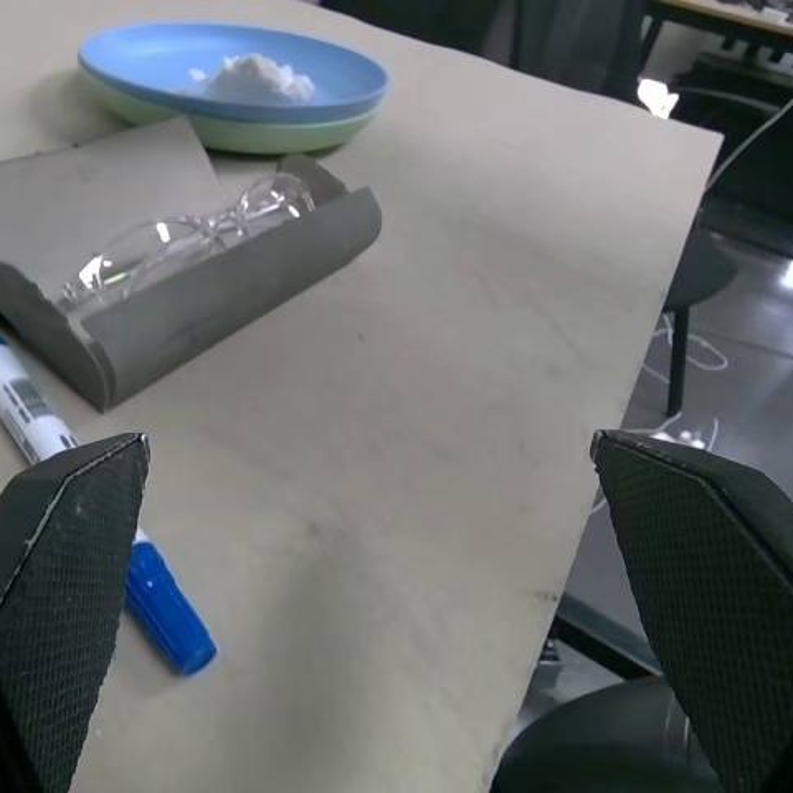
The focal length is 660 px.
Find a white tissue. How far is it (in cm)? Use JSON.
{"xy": [251, 78], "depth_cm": 30.5}
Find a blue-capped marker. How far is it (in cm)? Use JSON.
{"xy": [156, 602], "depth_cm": 11.9}
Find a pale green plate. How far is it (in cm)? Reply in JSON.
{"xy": [134, 111], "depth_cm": 29.6}
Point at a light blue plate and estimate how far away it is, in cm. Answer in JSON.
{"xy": [342, 81], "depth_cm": 37.2}
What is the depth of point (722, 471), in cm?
7.7
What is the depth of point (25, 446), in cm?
14.7
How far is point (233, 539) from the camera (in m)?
0.14
